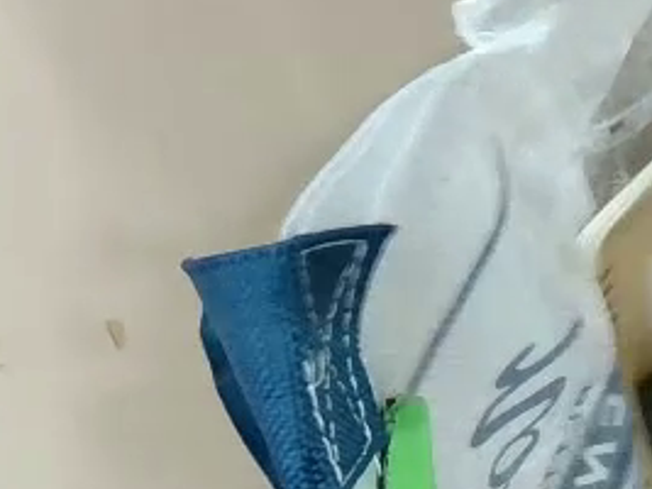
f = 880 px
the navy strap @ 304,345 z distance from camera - 12 centimeters
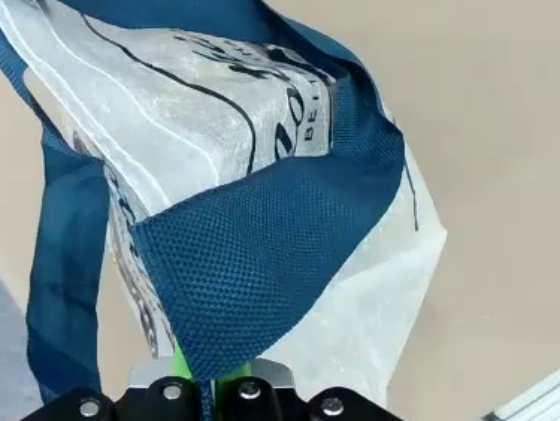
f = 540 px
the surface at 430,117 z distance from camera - 42 centimeters
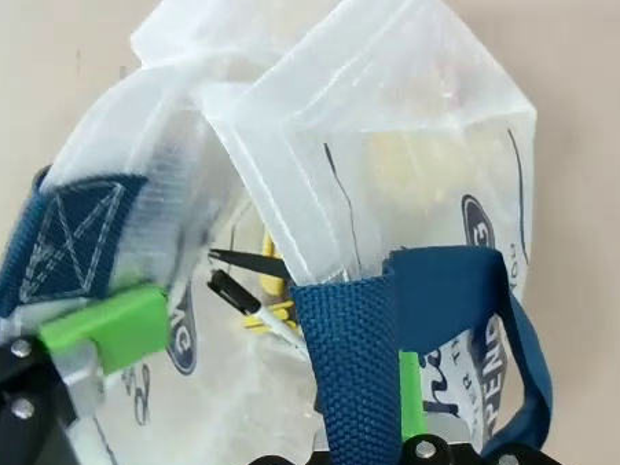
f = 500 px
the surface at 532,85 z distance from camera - 31 centimeters
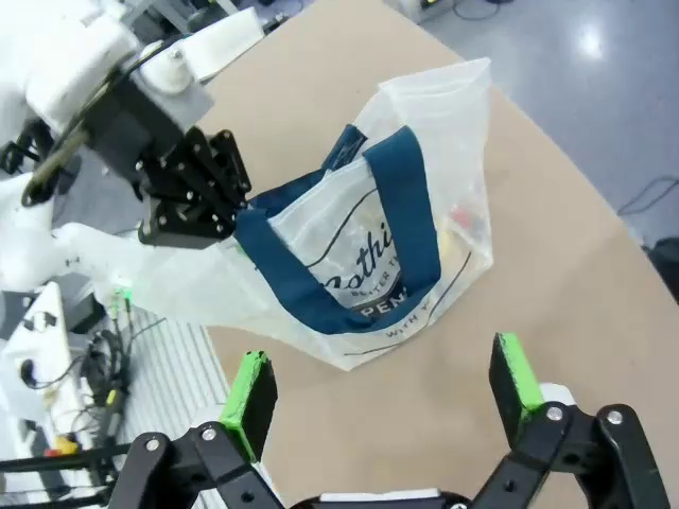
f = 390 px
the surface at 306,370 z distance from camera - 46 centimeters
